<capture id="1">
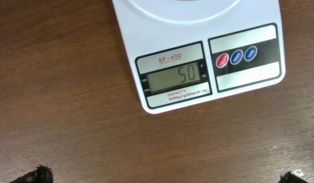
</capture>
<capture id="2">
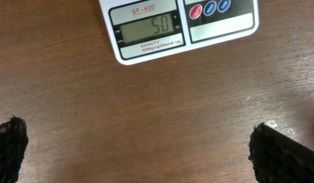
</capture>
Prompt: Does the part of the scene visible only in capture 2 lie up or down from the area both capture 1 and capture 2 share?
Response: down

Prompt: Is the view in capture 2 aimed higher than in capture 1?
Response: no

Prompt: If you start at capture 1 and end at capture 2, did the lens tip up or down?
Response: down

